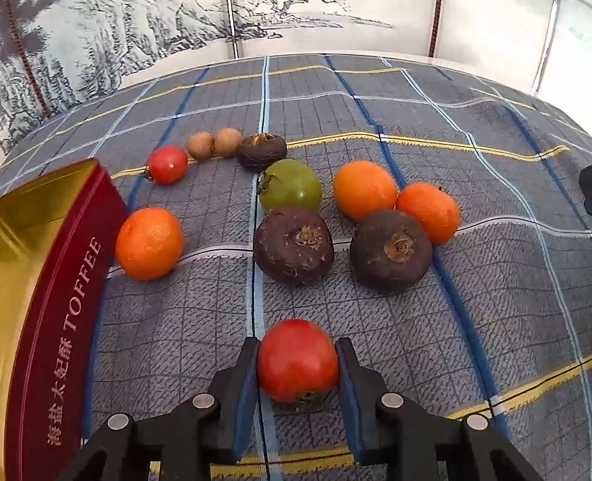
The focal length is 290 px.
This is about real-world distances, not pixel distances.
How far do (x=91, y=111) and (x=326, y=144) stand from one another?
1.504 ft

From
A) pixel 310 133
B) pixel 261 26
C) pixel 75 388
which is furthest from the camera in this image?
pixel 261 26

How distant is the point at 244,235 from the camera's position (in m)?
0.173

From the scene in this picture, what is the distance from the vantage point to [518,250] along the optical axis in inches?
6.03

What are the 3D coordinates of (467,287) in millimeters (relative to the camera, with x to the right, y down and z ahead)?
(96, 24, 140)

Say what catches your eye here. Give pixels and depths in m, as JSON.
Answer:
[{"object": "small red tomato", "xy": [167, 164], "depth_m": 0.194}, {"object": "round red tomato", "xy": [298, 359], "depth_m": 0.090}, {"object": "green tomato", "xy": [291, 184], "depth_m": 0.156}, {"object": "grey checked cloth", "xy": [464, 329], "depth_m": 0.124}]

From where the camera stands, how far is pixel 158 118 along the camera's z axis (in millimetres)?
304

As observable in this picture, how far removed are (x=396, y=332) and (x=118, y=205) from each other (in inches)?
7.81

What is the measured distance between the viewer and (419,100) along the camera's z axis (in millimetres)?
310

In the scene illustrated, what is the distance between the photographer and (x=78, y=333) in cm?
11.9

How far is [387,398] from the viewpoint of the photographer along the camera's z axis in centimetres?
7.0

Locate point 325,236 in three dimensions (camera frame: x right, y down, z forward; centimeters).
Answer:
(1.5, -0.2, 14.3)

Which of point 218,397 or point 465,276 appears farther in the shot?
point 465,276

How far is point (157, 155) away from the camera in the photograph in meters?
0.194

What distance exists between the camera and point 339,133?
0.246 metres

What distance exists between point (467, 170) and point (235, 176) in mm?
192

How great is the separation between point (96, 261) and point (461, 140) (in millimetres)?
326

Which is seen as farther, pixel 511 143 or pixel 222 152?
pixel 511 143
